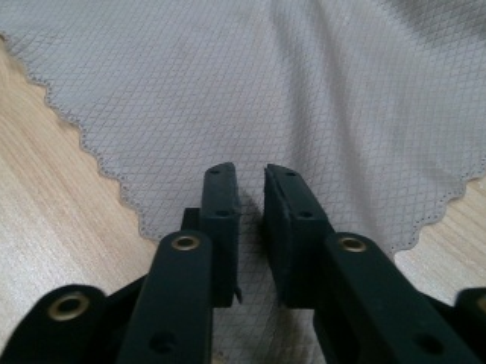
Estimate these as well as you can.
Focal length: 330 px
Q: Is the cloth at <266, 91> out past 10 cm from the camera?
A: yes
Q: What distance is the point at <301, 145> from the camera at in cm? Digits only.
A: 12.7
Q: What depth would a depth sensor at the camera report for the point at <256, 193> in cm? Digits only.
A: 10.2
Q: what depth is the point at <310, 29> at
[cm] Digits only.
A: 15.3
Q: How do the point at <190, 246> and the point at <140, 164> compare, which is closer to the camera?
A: point at <190, 246>
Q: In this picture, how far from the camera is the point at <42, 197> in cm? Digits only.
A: 11.0
